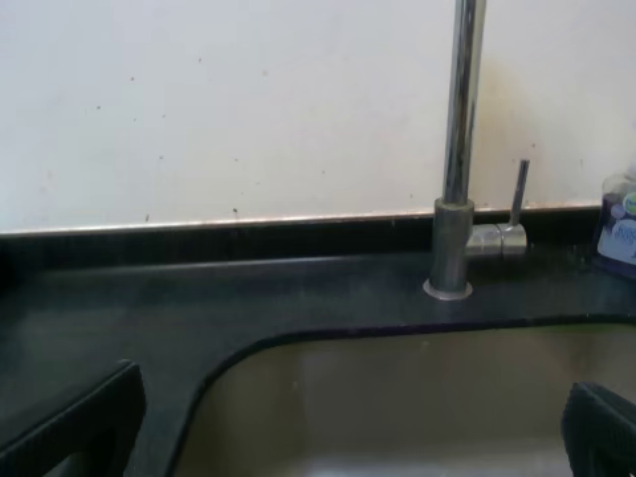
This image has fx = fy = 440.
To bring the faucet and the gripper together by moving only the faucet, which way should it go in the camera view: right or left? Left.
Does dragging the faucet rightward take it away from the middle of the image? Yes.
